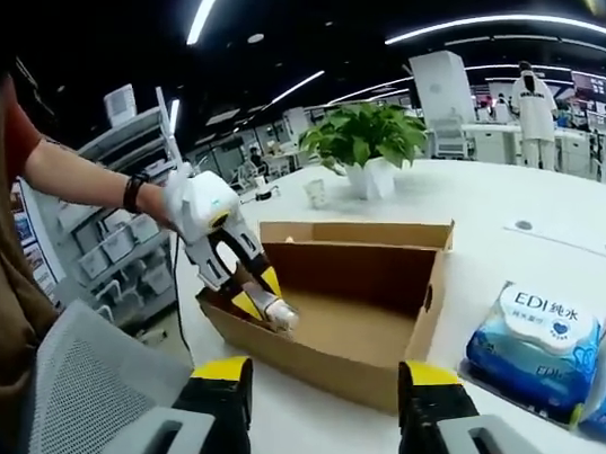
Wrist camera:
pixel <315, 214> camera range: 74.8 cm
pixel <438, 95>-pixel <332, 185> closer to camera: pixel <332, 185>
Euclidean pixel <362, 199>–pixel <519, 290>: 59.7 cm
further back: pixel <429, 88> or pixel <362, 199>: pixel <429, 88>
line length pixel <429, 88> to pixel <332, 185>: 491.6 cm
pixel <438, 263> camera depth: 21.3 cm
